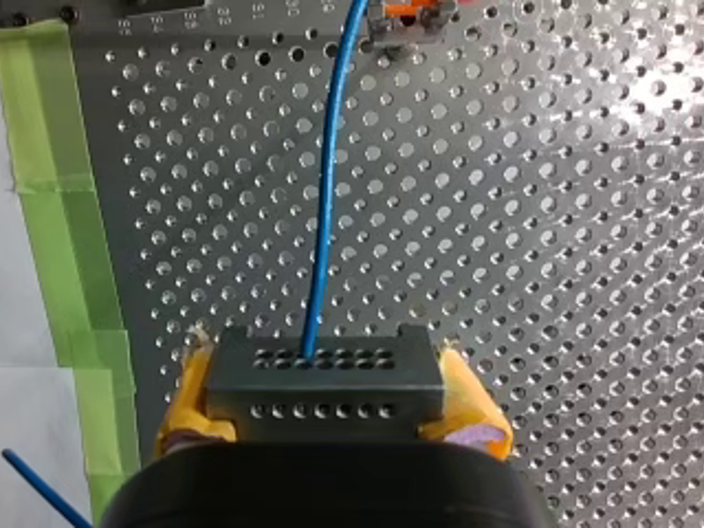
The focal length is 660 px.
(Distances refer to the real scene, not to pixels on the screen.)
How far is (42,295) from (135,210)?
89 mm

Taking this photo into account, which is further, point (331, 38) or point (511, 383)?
point (511, 383)

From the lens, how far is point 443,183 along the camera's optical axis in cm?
40.5

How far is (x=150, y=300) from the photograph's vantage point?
0.43 meters

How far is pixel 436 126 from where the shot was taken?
394 millimetres

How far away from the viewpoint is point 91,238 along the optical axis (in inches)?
16.43

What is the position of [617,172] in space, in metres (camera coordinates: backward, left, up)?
(-0.398, -0.153, 0.053)

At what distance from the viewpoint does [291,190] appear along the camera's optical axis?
406mm

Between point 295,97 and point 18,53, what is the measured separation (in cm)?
16.9

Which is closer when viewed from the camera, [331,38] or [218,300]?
[331,38]

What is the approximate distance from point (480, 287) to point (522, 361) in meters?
0.06

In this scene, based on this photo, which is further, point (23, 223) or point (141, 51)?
point (23, 223)

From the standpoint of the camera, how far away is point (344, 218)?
1.349 ft

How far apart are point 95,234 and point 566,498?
0.35m

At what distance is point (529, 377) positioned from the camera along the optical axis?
433 mm

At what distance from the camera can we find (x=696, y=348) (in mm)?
422

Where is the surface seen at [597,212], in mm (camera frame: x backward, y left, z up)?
(-403, -145, 30)

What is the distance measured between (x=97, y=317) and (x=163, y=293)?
1.93 inches

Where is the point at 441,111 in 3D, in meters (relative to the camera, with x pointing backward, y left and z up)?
(-0.395, -0.052, 0.089)

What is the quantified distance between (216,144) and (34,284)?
6.15 inches

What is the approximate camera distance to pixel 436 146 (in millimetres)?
400
